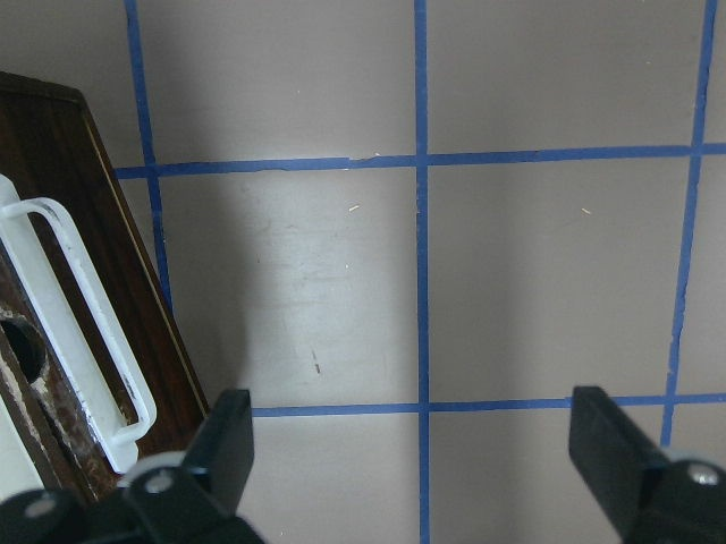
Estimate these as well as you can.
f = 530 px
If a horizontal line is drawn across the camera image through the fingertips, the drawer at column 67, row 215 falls above it.
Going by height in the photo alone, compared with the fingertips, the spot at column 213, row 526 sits lower.
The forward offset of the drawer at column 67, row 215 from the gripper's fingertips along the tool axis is 16.4 cm.
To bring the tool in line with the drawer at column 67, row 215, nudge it left.
